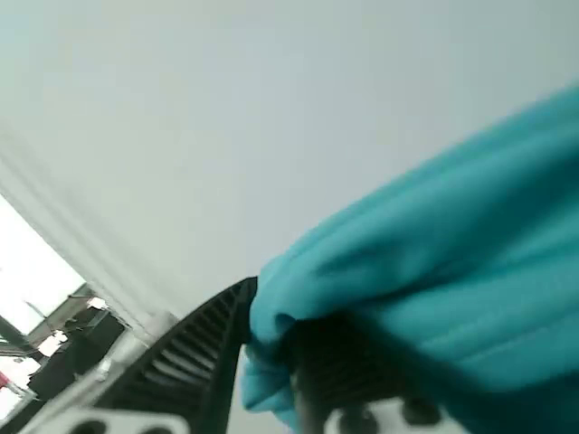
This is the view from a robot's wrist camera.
1. Farther one, the spot at pixel (429,421) or the spot at pixel (23,193)?
The spot at pixel (23,193)
2. ok so the spot at pixel (195,204) and the spot at pixel (143,385), which one is further away from the camera in this shot
The spot at pixel (195,204)
3. How far back from the lens is the spot at pixel (171,182)? Round it.
About 58 centimetres
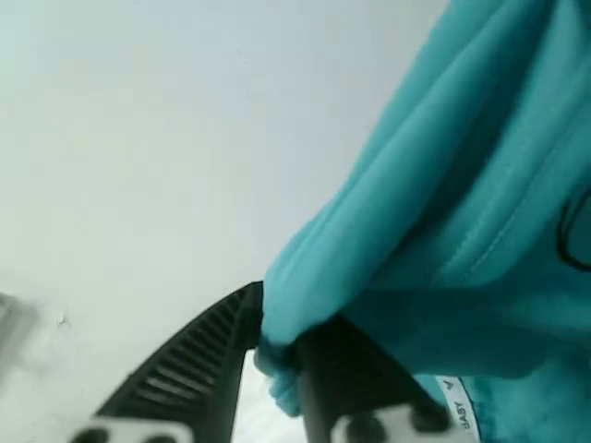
4. Farther one, the spot at pixel (92,262) or the spot at pixel (106,43)?
The spot at pixel (92,262)
5. How far back from the lens is the spot at pixel (174,179)? Round it.
About 46 centimetres
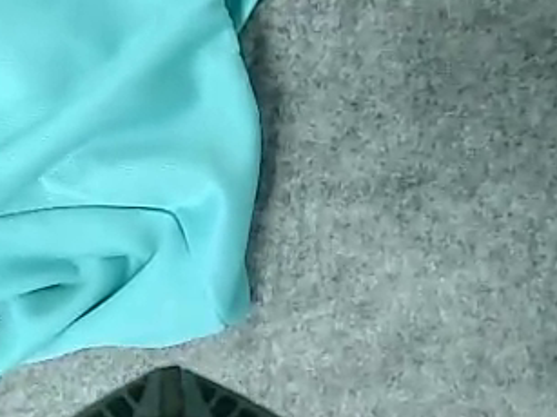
6. How far back from the lens is the spot at pixel (318,38)? Round it.
About 23 centimetres
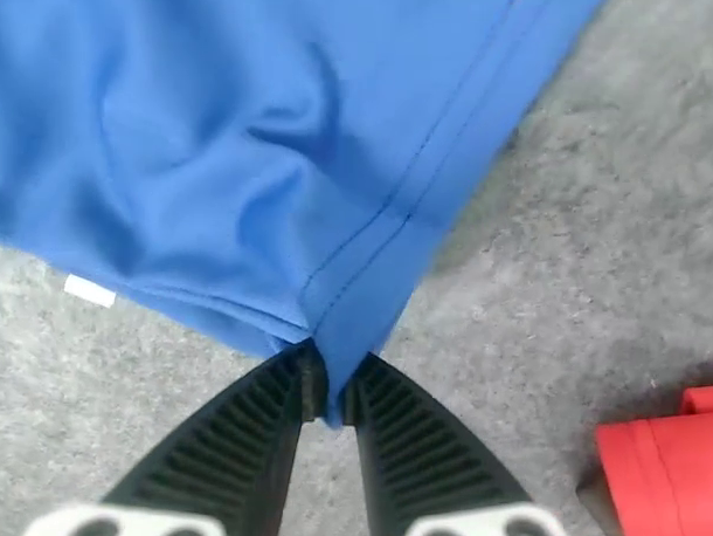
7. How far back from the lens is the spot at pixel (544,239)? Round it.
About 16 centimetres
